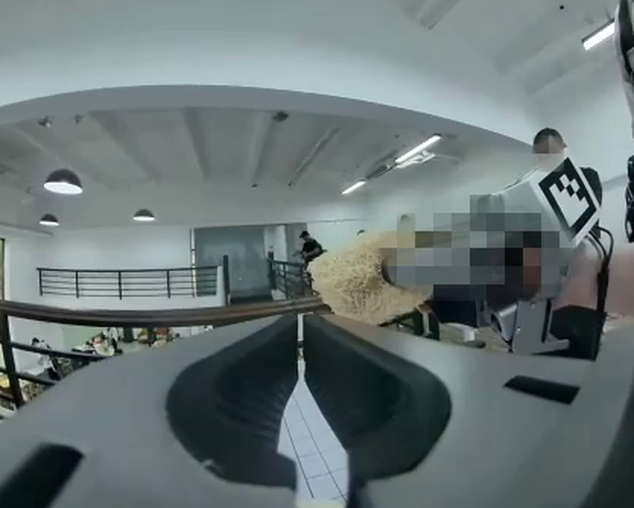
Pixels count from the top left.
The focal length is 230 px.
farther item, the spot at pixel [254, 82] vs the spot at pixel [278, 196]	spot at pixel [278, 196]
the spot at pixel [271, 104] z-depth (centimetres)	124
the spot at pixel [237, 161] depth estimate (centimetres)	527
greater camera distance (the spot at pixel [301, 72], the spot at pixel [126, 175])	spot at pixel [126, 175]
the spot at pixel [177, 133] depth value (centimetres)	362
